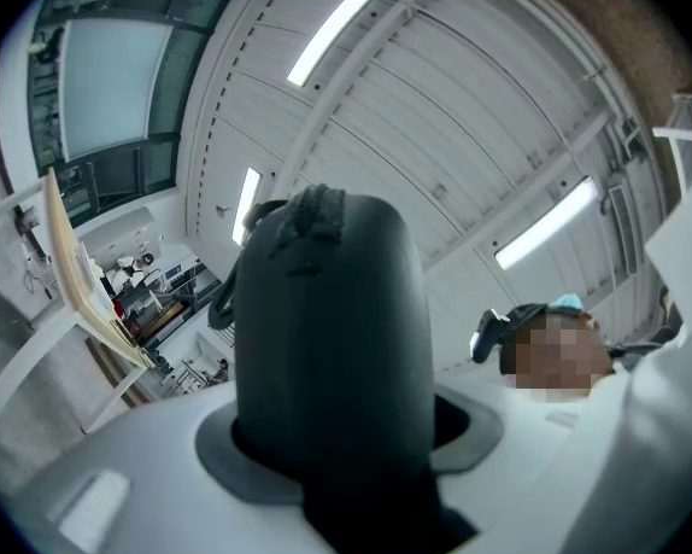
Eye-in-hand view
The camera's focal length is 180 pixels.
From the viewpoint of this photo, point [468, 373] is 8.1 feet away.
As for point [490, 360] and point [422, 252], the farther away is point [490, 360].
Point [422, 252] lies at a distance from point [490, 360] of about 7.5 feet.
Point [308, 181] sits 6.1 feet from the camera.
The z-distance from the camera to point [256, 199] is 6.9 feet.
